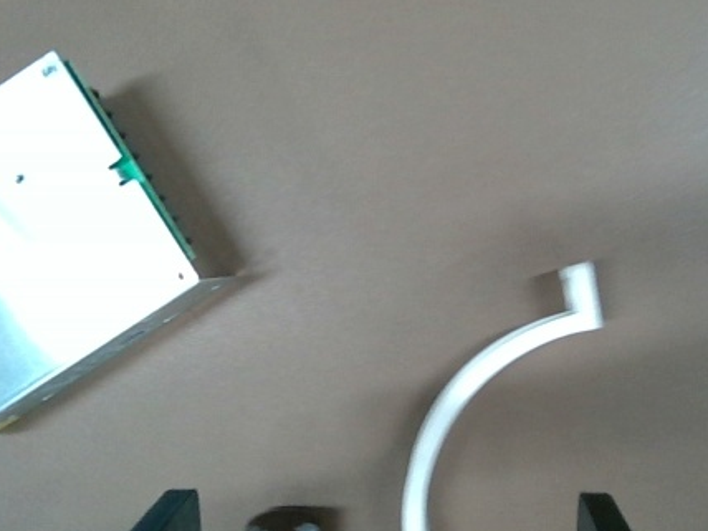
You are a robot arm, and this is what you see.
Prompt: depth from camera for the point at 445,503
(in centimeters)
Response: 26.5 centimeters

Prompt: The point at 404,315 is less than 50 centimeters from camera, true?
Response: yes

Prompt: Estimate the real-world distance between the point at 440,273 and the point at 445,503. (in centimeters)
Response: 9.7 centimeters

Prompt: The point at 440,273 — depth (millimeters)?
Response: 264 millimeters

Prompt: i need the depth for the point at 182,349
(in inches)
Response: 11.1 inches

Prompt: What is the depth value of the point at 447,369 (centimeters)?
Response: 26.4 centimeters

